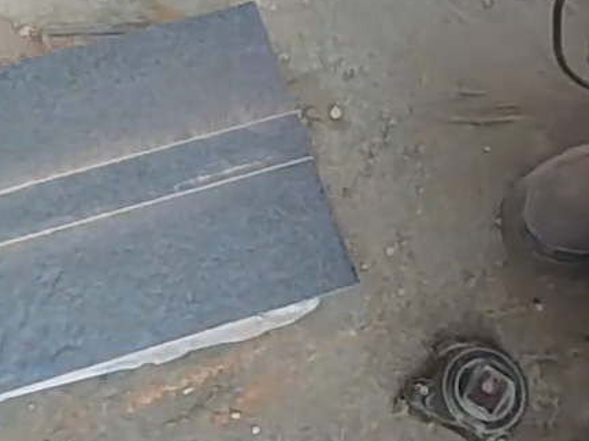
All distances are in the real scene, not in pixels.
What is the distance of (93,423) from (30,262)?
140mm

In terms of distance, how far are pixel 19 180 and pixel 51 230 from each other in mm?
42

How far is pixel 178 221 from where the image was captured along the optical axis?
49.8cm

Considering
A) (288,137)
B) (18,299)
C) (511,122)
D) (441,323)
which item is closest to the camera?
(18,299)

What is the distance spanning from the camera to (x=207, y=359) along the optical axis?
556 mm

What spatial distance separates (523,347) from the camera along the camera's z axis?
610 millimetres

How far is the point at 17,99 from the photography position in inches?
19.97

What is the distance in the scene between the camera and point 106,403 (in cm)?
54.5

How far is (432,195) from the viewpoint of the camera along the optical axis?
2.070ft

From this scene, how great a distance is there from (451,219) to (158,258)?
0.25 meters

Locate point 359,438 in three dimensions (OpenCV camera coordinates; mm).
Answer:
(46, 159, 563)

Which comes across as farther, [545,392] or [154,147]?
[545,392]

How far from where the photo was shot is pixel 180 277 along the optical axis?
48.7cm

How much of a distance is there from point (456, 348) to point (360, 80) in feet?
0.77

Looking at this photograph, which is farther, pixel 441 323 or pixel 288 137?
pixel 441 323

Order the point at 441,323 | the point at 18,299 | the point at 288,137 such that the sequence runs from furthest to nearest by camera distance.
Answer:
the point at 441,323, the point at 288,137, the point at 18,299

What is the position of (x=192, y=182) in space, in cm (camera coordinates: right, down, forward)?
(-6.8, -2.5, 50.8)

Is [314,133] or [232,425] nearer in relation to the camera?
[232,425]

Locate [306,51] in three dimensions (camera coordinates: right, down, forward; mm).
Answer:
(9, -141, 652)

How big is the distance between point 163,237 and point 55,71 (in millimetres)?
140

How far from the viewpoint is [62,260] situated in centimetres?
47.9

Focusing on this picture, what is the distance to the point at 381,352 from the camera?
0.58 m

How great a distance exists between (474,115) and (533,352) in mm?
198
